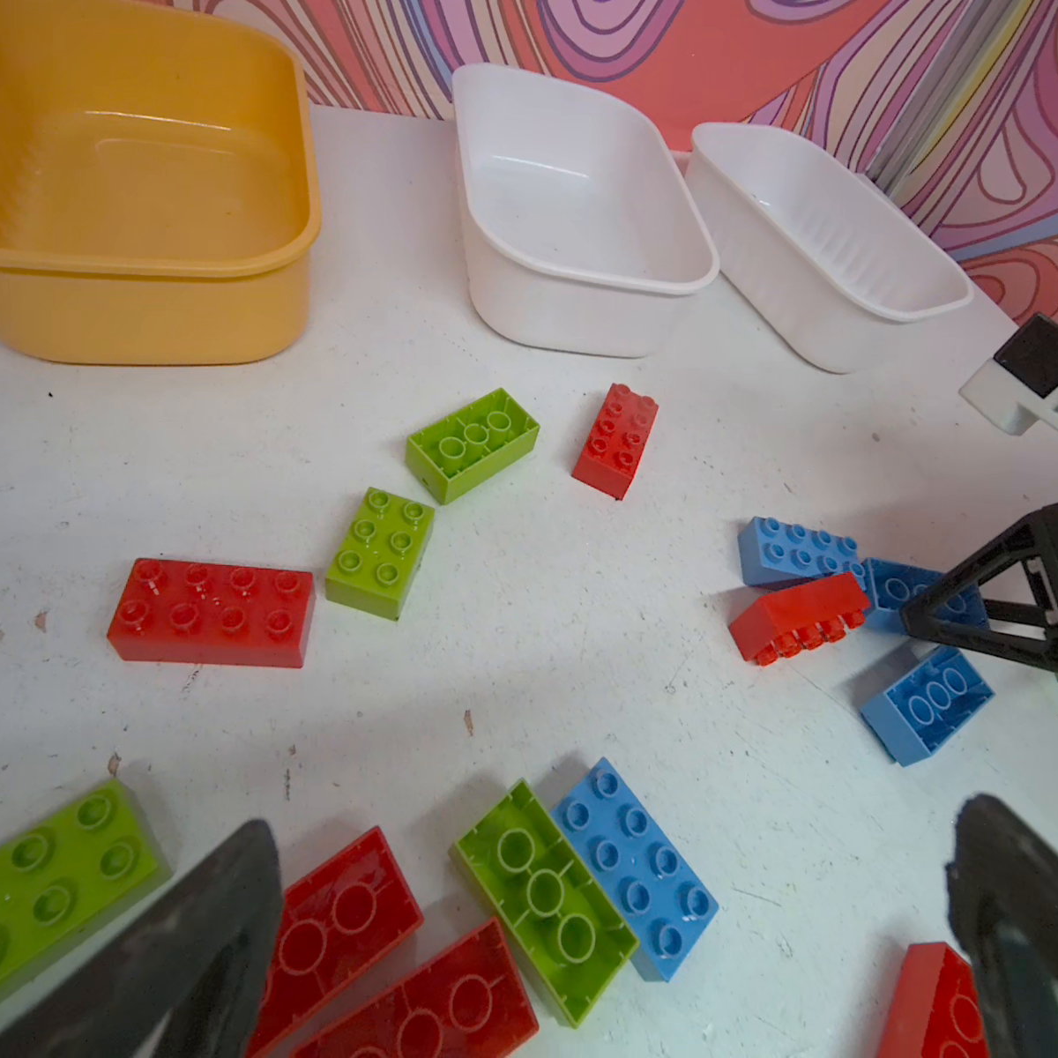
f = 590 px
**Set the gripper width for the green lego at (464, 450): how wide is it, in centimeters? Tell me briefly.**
Close to 3.8 cm.

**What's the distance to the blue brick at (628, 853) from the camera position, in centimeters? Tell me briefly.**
The blue brick at (628, 853) sits about 21.8 cm away.

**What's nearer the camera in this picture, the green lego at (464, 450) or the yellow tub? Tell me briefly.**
Going with the green lego.

